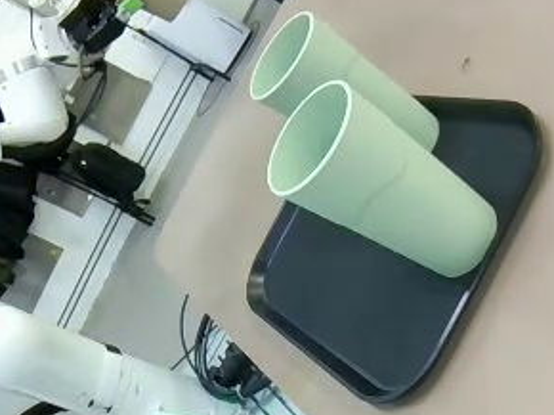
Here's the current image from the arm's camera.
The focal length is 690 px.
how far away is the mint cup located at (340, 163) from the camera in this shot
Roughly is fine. That's 417 millimeters.
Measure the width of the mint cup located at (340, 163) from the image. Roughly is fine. The mint cup located at (340, 163): about 71 millimeters.
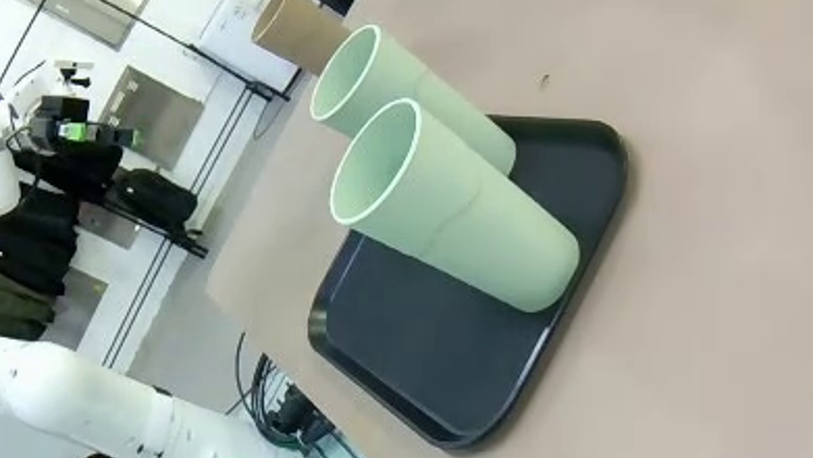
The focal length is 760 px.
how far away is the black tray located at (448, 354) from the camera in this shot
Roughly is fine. That's 578 millimeters.
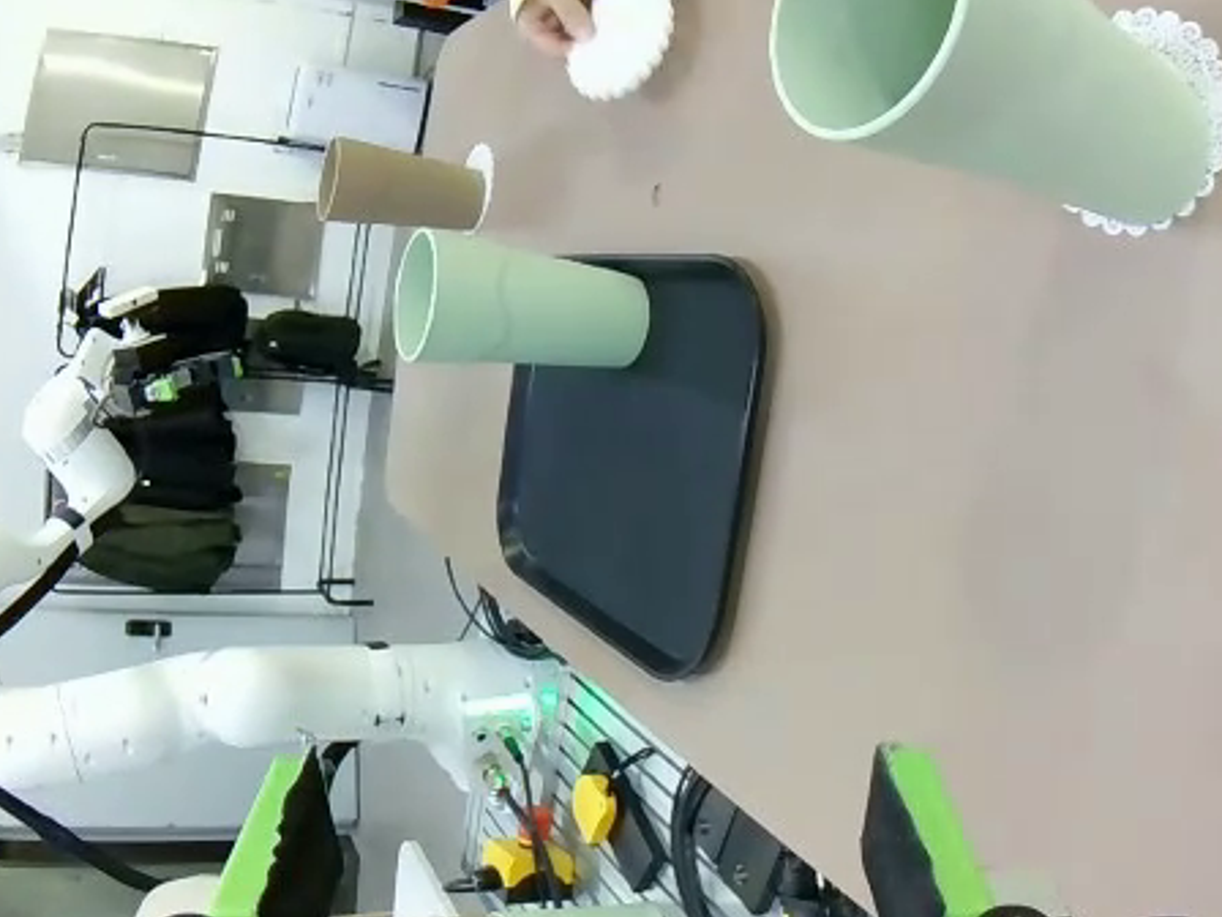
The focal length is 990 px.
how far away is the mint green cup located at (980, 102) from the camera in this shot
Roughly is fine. That's 245 millimeters.
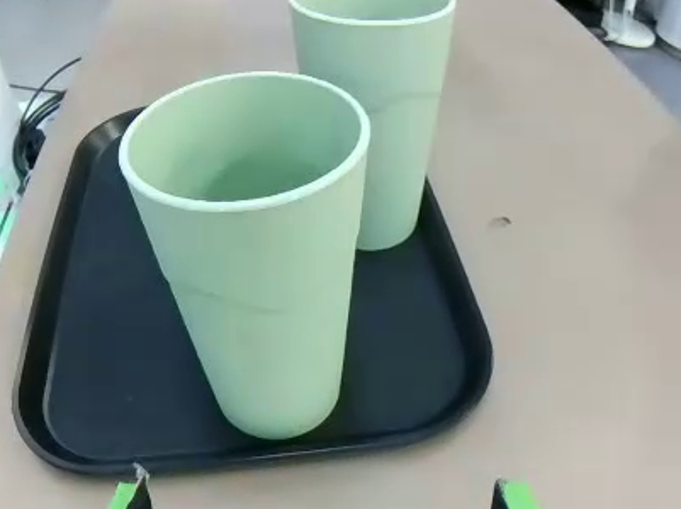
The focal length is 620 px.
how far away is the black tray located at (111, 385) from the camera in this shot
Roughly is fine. That's 332 millimeters.
